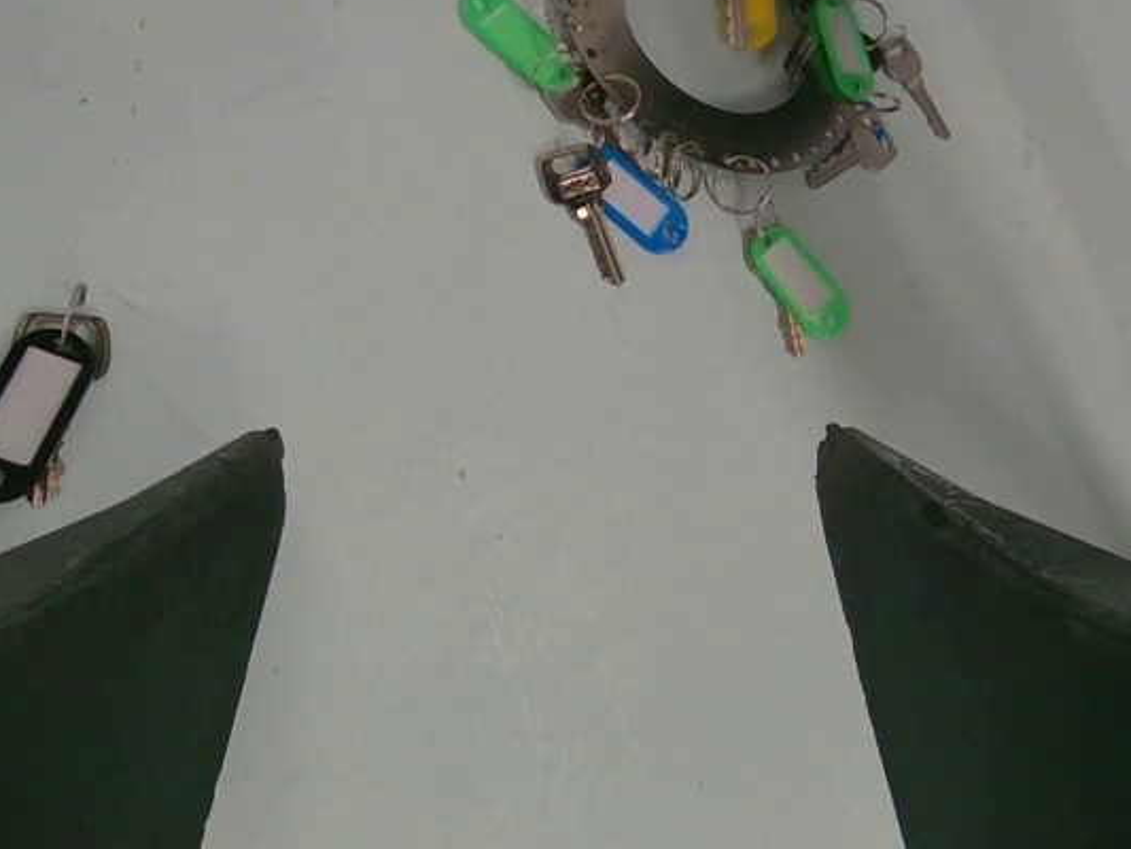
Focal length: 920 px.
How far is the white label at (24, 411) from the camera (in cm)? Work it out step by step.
Real span ≈ 2.9 cm
Edges: (0, 457), (54, 356)
Apparent span = √((54 - 0)² + (457 - 356)²) = 115 px
Depth = focal length × real span / apparent span = 920 × 2.9 / 115 = 23.2 cm
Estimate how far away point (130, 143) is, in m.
0.272
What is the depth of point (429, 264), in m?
0.300
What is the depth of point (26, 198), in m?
0.256
